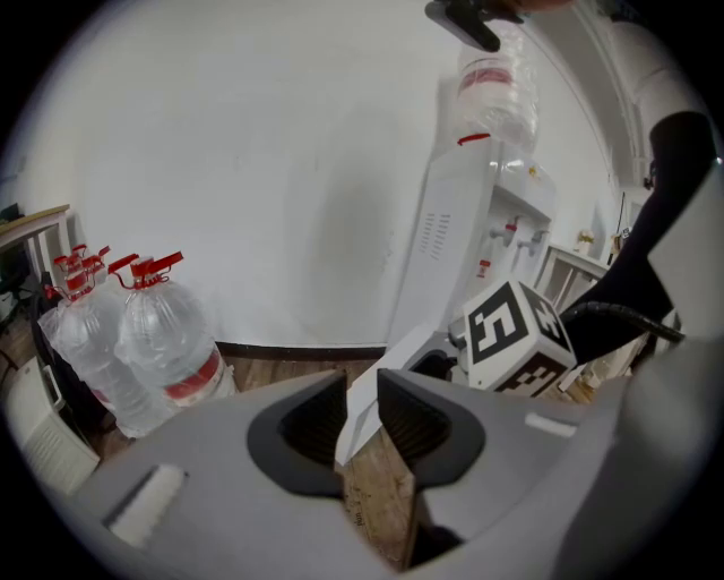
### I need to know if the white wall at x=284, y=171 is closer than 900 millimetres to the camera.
Yes.

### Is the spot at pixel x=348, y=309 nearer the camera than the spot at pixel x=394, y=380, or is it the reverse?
Between the spot at pixel x=348, y=309 and the spot at pixel x=394, y=380, the lens is nearest to the spot at pixel x=394, y=380.

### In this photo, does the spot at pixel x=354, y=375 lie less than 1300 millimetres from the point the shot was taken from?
Yes.

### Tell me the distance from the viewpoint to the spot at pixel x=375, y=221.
The range from the camera to the spot at pixel x=375, y=221 is 514 millimetres.

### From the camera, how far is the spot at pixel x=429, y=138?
The z-distance from the camera to the spot at pixel x=429, y=138 is 425 millimetres.

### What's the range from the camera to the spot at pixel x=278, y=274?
Seen from the camera, the spot at pixel x=278, y=274 lies at a depth of 525 millimetres.

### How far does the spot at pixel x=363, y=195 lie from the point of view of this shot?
The spot at pixel x=363, y=195 has a depth from the camera of 475 millimetres.

